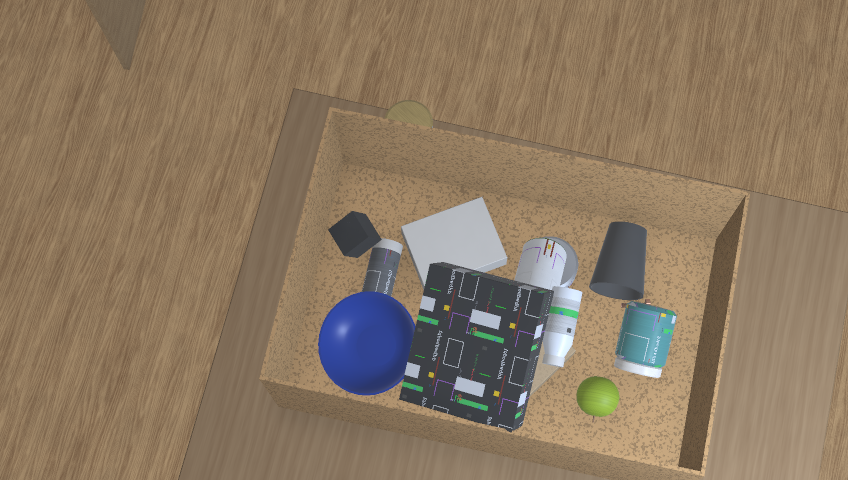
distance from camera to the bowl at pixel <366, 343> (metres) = 2.00
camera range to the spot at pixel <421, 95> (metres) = 3.17
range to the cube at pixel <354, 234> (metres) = 2.01
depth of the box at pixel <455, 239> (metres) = 2.04
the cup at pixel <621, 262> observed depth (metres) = 1.99
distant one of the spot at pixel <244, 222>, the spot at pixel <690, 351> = spot at pixel <244, 222>
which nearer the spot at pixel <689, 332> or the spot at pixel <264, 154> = spot at pixel <689, 332>
